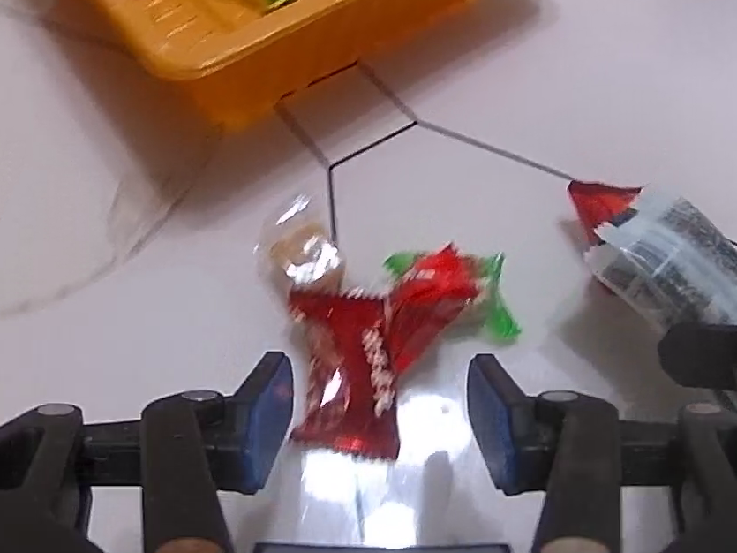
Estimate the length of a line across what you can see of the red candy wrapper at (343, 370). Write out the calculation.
Actual size ≈ 5.0 cm
Edges: (342, 295), (345, 452)
Size in pixels = √((345 − 342)² + (452 − 295)²) = 157 px
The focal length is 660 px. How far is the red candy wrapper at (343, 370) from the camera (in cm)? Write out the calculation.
Distance = focal length × actual size ÷ size in pixels = 660 × 5.0 ÷ 157 = 21.0 cm
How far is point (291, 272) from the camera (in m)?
0.218
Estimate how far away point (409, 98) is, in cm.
29.0
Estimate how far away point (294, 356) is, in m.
0.216
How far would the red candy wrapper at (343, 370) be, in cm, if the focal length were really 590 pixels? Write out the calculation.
Distance = focal length × actual size ÷ size in pixels = 590 × 5.0 ÷ 157 = 18.8 cm
